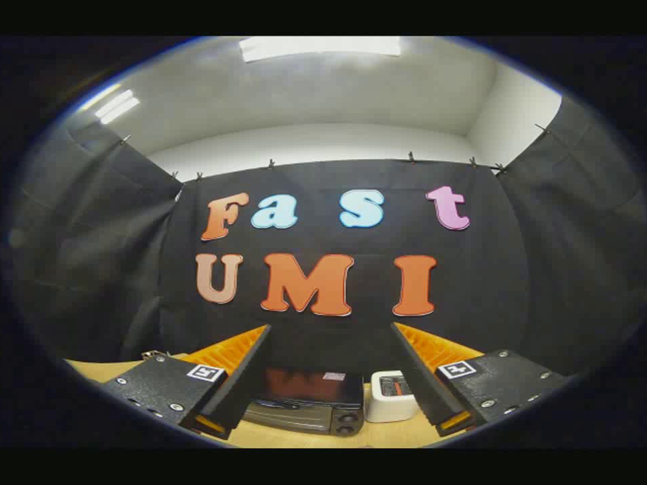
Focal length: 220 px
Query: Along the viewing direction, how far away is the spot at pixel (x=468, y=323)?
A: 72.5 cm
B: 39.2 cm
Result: A: 72.5 cm
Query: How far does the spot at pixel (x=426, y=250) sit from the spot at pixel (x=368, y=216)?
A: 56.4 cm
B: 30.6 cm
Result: B: 30.6 cm
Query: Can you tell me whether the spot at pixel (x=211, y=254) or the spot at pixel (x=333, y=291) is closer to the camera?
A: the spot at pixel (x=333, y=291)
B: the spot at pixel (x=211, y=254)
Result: A: the spot at pixel (x=333, y=291)
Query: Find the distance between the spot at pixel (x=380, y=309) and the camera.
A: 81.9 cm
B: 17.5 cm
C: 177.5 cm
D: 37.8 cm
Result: A: 81.9 cm
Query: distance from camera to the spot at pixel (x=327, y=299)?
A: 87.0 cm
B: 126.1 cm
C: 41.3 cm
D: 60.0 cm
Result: A: 87.0 cm
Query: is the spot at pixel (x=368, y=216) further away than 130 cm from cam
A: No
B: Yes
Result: A: No
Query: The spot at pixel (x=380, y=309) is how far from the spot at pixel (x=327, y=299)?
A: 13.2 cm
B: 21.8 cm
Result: B: 21.8 cm
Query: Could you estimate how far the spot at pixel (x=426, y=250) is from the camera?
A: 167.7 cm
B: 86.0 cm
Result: B: 86.0 cm
